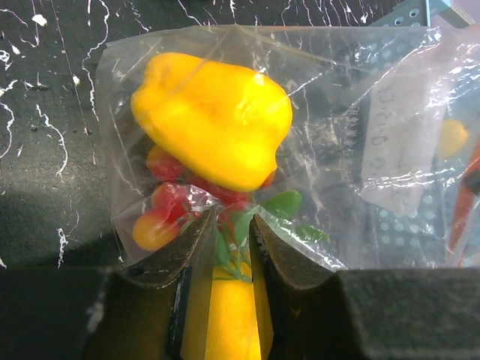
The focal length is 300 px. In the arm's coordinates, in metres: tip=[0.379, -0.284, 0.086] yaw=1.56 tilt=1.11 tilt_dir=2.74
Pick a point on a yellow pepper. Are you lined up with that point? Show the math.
Yellow pepper: at (219, 115)
Going straight down, the gripper lands at: (171, 217)
Error right in the picture ≈ -0.003 m
Error up in the picture ≈ 0.056 m
Picture right, in the arm's axes = (cos(yaw), sin(yaw)) = (cos(1.56), sin(1.56)) = (0.011, 1.000)
Picture up, in the arm's axes = (-sin(yaw), cos(yaw)) = (-1.000, 0.011)
Move = error right · picture right + error up · picture up = -0.003 · (0.011, 1.000) + 0.056 · (-1.000, 0.011) = (-0.056, -0.002) m
Target = tip + move = (0.379, -0.284) + (-0.056, -0.002) = (0.323, -0.286) m
Distance to move = √((-0.056)² + (-0.002)²) = 0.056 m
Lined up (within 0.02 m)? 0.056 ≥ 0.02, so no
